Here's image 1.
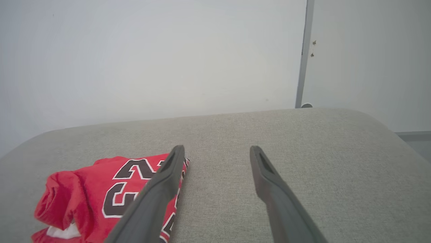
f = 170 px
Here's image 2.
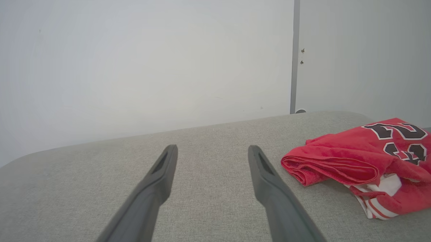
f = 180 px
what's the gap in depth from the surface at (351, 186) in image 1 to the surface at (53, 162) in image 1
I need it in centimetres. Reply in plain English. Looks like 15.1 cm.
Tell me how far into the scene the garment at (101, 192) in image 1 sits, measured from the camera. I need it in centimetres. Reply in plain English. Estimated at 22.3 cm.
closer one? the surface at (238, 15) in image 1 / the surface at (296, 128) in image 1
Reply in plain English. I'd say the surface at (296, 128) in image 1.
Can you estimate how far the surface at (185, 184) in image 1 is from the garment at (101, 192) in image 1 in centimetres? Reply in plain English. Looks like 11.6 cm.
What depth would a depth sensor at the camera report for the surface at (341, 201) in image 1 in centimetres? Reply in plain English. Approximately 20.7 cm.
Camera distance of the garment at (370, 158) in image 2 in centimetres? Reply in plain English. 21.9 cm, roughly.
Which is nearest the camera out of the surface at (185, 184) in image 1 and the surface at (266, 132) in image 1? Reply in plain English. I'd say the surface at (185, 184) in image 1.
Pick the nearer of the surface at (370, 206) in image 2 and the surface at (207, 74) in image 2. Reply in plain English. That would be the surface at (370, 206) in image 2.
